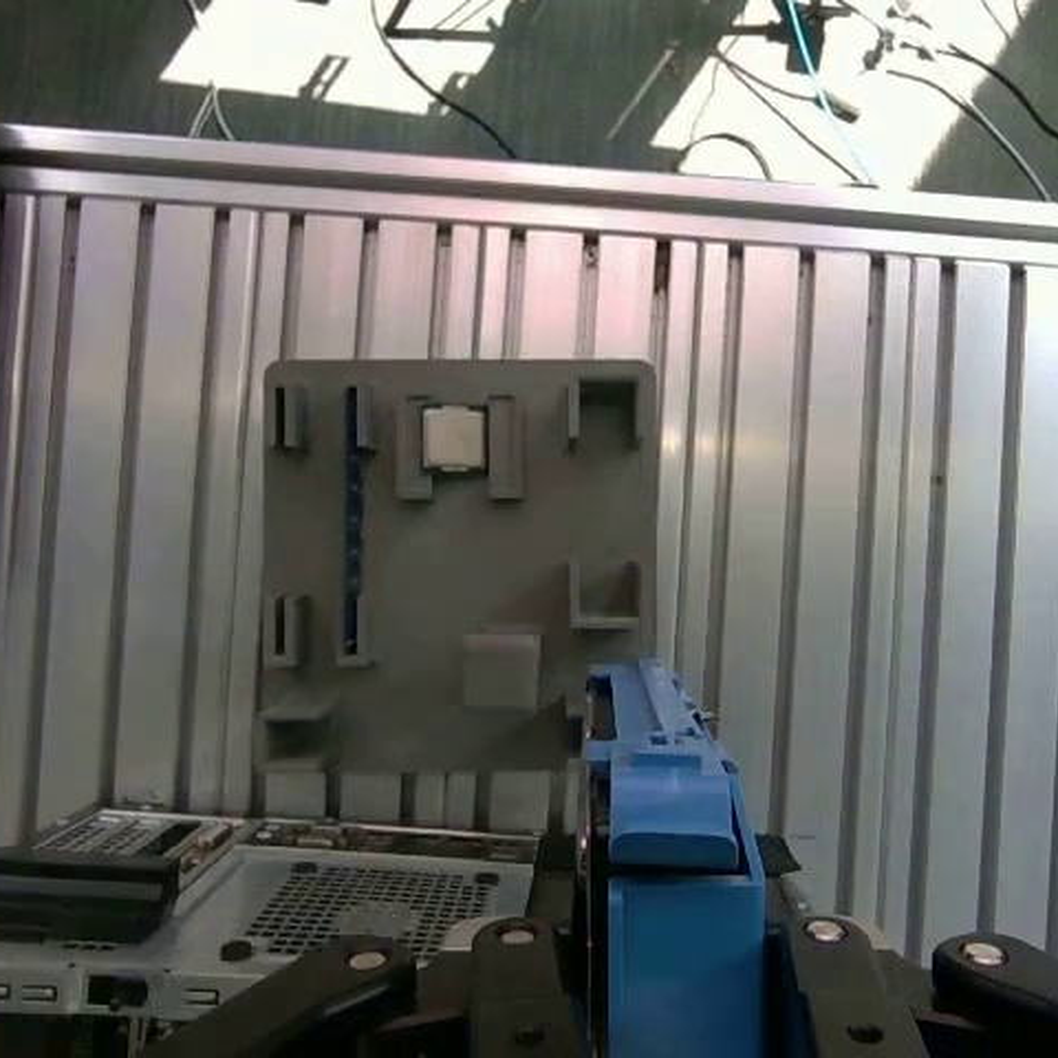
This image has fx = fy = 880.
Would you mind estimating how wide the grey holder at (x=463, y=508) is, in inches? Roughly is fine. 8 inches
Range to the grey holder at (x=463, y=508), in inches? Roughly is fine. 18 inches
